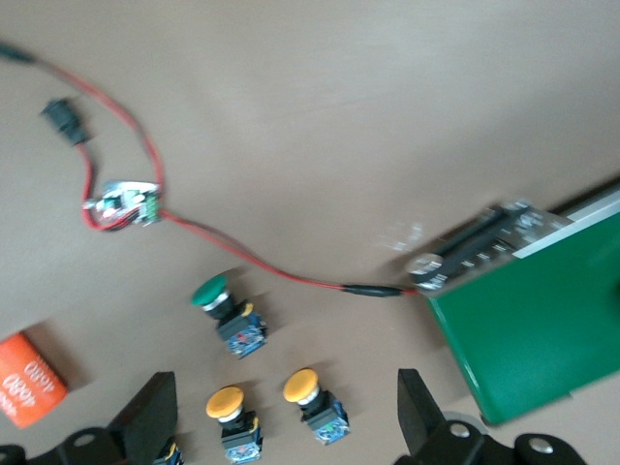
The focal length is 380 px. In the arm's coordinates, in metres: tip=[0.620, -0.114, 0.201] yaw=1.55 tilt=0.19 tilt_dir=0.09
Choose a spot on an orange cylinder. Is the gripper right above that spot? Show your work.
Orange cylinder: pixel (31, 387)
Spot straight below the gripper: (297, 242)
Gap right in the picture: about -0.260 m
Gap up in the picture: about -0.127 m
Picture right, in the arm's axes = (cos(yaw), sin(yaw)) = (cos(1.55), sin(1.55)) = (0.021, 1.000)
Picture up, in the arm's axes = (-sin(yaw), cos(yaw)) = (-1.000, 0.021)
Move = gap right * picture right + gap up * picture up = -0.260 * (0.021, 1.000) + (-0.127) * (-1.000, 0.021) = (0.122, -0.263) m
Target = tip + move = (0.620, -0.114) + (0.122, -0.263) = (0.742, -0.377) m
Distance to move = sqrt(0.122^2 + (-0.263)^2) = 0.290 m
Lined up (within 0.02 m)? 0.290 >= 0.02, so no
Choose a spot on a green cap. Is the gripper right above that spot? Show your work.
Green cap: pixel (214, 286)
Spot straight below the gripper: (297, 242)
Gap right in the picture: about -0.078 m
Gap up in the picture: about -0.033 m
Picture right, in the arm's axes = (cos(yaw), sin(yaw)) = (cos(1.55), sin(1.55)) = (0.021, 1.000)
Picture up, in the arm's axes = (-sin(yaw), cos(yaw)) = (-1.000, 0.021)
Move = gap right * picture right + gap up * picture up = -0.078 * (0.021, 1.000) + (-0.033) * (-1.000, 0.021) = (0.031, -0.079) m
Target = tip + move = (0.620, -0.114) + (0.031, -0.079) = (0.651, -0.193) m
Distance to move = sqrt(0.031^2 + (-0.079)^2) = 0.085 m
Lined up (within 0.02 m)? 0.085 >= 0.02, so no
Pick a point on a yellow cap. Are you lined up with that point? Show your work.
Yellow cap: pixel (302, 383)
Spot straight below the gripper: (297, 242)
Gap right in the picture: about 0.001 m
Gap up in the picture: about -0.144 m
Picture right, in the arm's axes = (cos(yaw), sin(yaw)) = (cos(1.55), sin(1.55)) = (0.021, 1.000)
Picture up, in the arm's axes = (-sin(yaw), cos(yaw)) = (-1.000, 0.021)
Move = gap right * picture right + gap up * picture up = 0.001 * (0.021, 1.000) + (-0.144) * (-1.000, 0.021) = (0.144, -0.002) m
Target = tip + move = (0.620, -0.114) + (0.144, -0.002) = (0.764, -0.116) m
Distance to move = sqrt(0.144^2 + (-0.002)^2) = 0.144 m
Lined up (within 0.02 m)? 0.144 >= 0.02, so no
